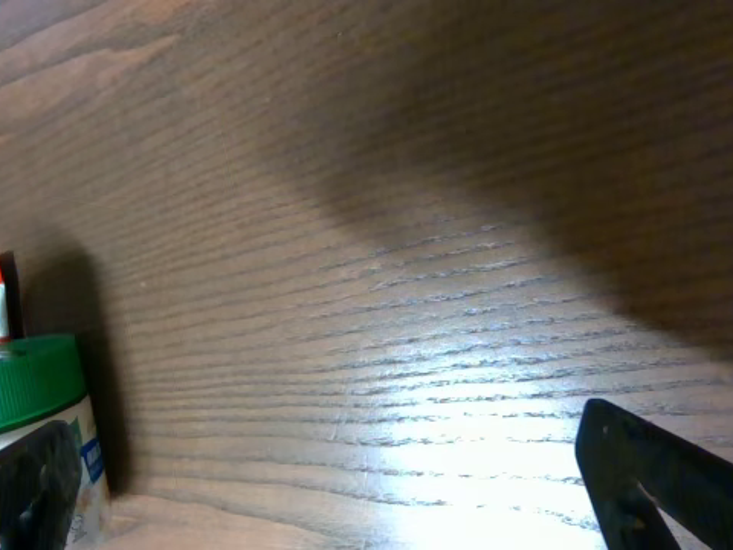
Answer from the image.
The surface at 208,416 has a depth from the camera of 18.3 centimeters.
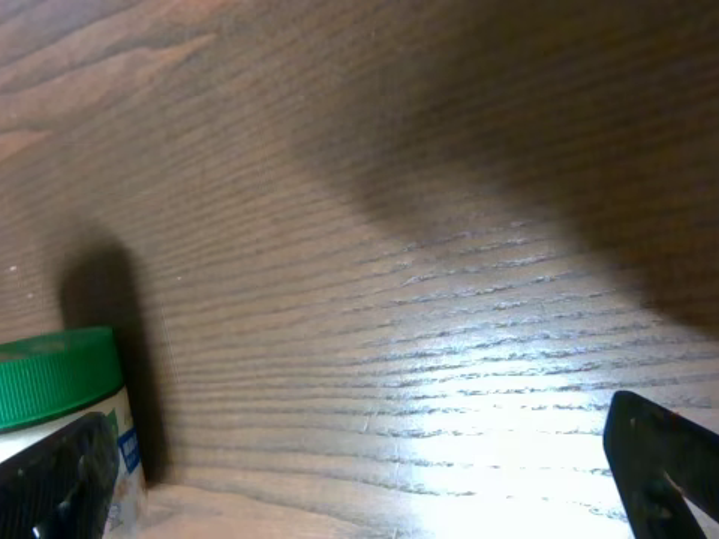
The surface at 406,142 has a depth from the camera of 14.4 centimeters.
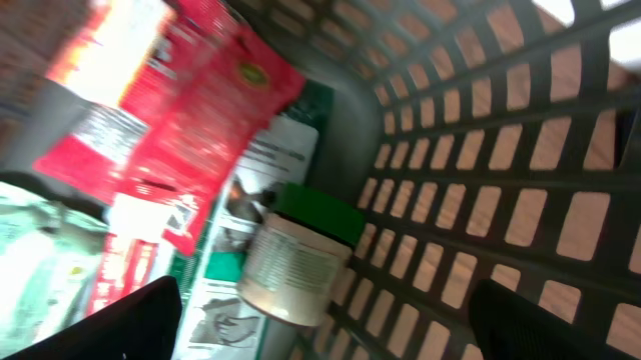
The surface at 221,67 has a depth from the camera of 22.6 centimeters.
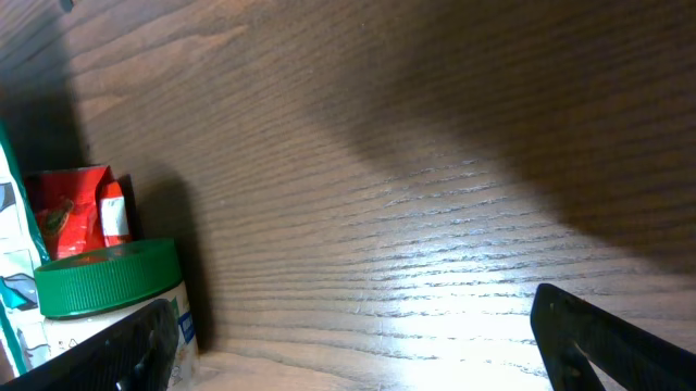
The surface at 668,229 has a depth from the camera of 10.8 centimeters.
